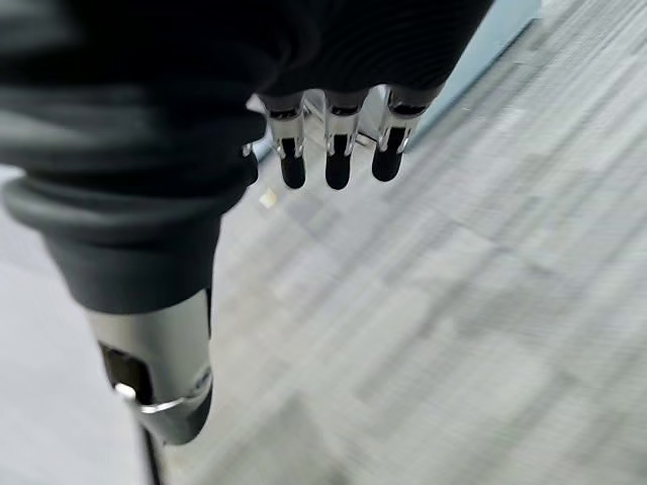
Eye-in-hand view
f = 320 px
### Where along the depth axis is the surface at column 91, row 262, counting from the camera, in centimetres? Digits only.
7.0

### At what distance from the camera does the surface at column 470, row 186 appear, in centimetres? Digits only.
73.4

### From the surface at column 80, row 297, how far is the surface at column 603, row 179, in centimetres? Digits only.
82.8

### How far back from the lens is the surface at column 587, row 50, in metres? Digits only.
0.735

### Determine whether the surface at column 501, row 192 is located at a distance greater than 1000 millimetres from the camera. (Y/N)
N

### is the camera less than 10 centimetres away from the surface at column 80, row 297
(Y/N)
Y

